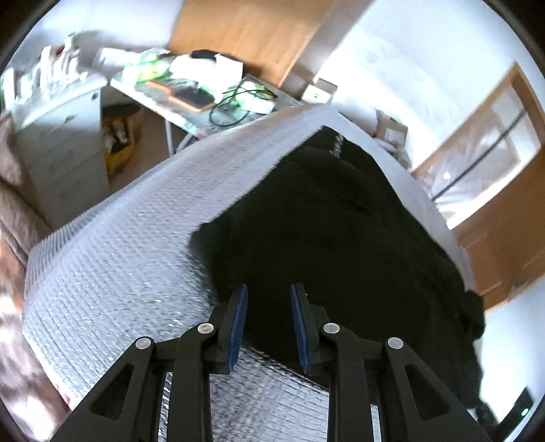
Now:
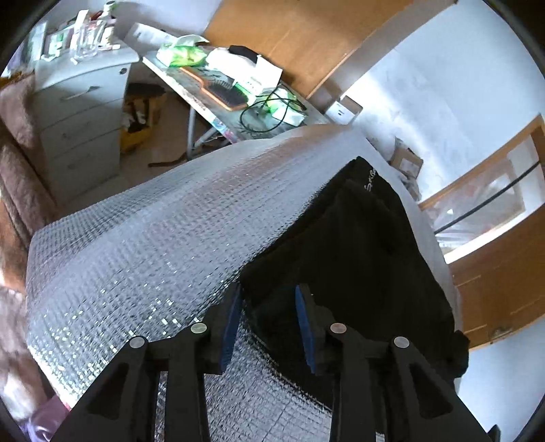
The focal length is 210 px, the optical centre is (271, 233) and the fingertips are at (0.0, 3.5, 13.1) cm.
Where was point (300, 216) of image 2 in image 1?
[255, 186]
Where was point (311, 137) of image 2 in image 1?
[272, 117]
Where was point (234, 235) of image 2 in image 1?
[189, 211]
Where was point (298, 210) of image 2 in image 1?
[254, 182]
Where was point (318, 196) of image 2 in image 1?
[275, 166]
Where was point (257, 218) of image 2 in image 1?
[210, 193]
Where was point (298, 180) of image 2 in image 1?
[255, 155]
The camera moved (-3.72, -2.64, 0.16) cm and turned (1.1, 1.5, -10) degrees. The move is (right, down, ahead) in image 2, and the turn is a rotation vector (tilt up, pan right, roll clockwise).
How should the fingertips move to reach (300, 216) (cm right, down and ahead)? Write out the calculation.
Match in image 1: (255, 186)
Lens distortion: small
With the camera's turn undone = (255, 186) rotated by (-1.1, -1.5, 10) degrees = (258, 188)
Parallax in x = 258 - 300 = -42 px
Pixels from centre = 258 - 271 = -13 px
Depth = (focal length * move right - pixels from centre * move ahead) / parallax = (210 * (-3.72) - (-13) * 0.16) / (-42) = (-781.2 - (-2.08)) / (-42) = -779.12 / (-42) = 18.6 cm
Right of the camera = (x - centre x) * depth / focal length = (300 - 271) * 18.6 / 210 = 2.6 cm
Down from the camera = (y - centre y) * depth / focal length = (216 - 233) * 18.6 / 210 = -1.5 cm
From the fingertips = (right, down, depth) - fingertips = (2.6, -1.5, 18.6) - (0.0, 3.5, 13.1) = (2.6, -5.0, 5.5) cm
Would the fingertips close on that exact spot? no
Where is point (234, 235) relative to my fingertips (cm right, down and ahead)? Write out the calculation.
Match in image 1: (189, 211)
Lens distortion: too large to triangulate
Estimated depth ~ 14.4 cm
Right of the camera = (x - centre x) * depth / focal length = (234 - 271) * 14.4 / 210 = -2.5 cm
Down from the camera = (y - centre y) * depth / focal length = (235 - 233) * 14.4 / 210 = 0.1 cm
From the fingertips = (right, down, depth) - fingertips = (-2.5, 0.1, 14.4) - (0.0, 3.5, 13.1) = (-2.5, -3.4, 1.3) cm
Would the fingertips close on that exact spot? no
